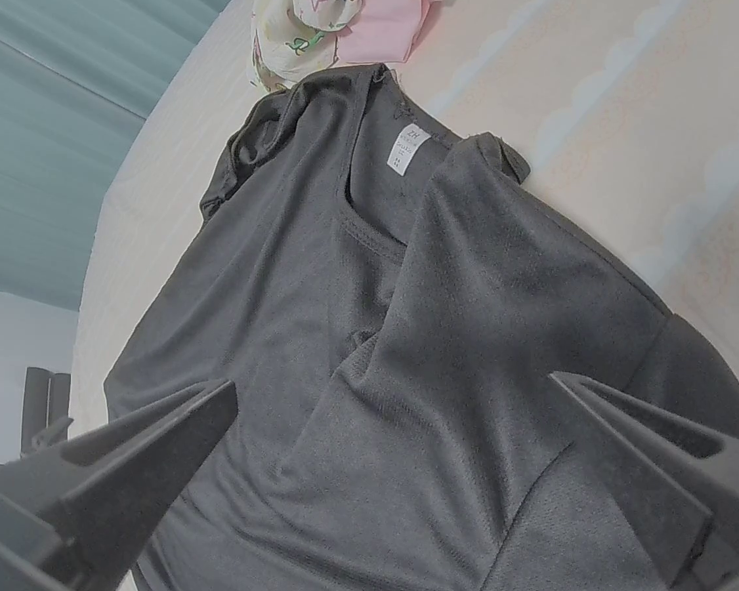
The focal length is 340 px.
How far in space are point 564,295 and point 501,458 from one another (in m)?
0.070

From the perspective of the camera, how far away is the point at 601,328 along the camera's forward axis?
4.49 inches

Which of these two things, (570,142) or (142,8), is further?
(142,8)

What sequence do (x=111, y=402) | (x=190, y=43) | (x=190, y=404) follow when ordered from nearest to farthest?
(x=190, y=404) < (x=111, y=402) < (x=190, y=43)

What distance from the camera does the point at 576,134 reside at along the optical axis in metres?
0.133

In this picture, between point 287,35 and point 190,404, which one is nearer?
point 190,404

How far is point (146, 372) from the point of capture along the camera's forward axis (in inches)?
14.53

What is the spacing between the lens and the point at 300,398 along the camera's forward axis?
0.208 m

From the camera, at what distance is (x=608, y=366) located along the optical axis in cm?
11.1

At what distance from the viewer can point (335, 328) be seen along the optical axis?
196 mm

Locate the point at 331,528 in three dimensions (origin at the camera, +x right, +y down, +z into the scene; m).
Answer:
(-0.021, 0.128, 0.173)

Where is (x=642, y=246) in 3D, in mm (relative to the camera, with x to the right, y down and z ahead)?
(109, -14, 112)

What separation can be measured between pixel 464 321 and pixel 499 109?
0.118 metres

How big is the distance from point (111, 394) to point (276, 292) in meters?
0.413

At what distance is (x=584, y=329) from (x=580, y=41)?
0.155 metres

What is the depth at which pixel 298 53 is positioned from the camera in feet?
0.822

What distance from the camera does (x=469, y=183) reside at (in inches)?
5.29

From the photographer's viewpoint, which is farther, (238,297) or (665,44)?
(238,297)

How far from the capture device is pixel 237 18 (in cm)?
61.8

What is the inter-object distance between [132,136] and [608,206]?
74.55 inches

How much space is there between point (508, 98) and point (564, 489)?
0.621 feet

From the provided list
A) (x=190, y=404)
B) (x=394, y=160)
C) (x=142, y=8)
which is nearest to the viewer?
(x=190, y=404)

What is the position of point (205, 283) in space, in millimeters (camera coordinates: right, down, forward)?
(-159, -7, 314)
